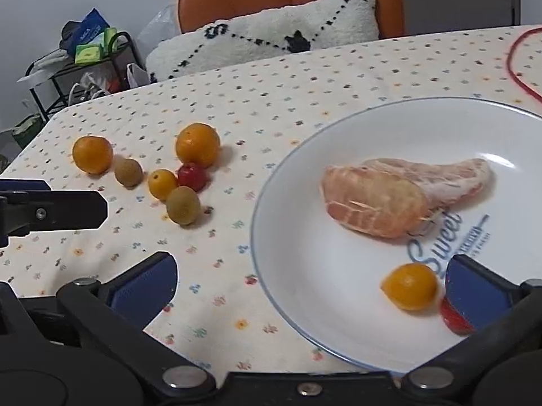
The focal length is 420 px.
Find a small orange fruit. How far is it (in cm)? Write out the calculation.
Pixel: (411, 286)
Edges: (394, 304), (430, 268)
Apparent size = √((430 - 394)² + (304 - 268)²) = 51 px
Real size ≈ 2.5 cm
Depth = focal length × real size / apparent size = 420 × 2.5 / 51 = 20.6 cm
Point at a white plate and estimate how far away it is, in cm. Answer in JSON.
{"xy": [298, 235], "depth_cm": 24.8}
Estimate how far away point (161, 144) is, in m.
0.410
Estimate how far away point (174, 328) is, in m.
0.228
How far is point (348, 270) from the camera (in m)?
0.235
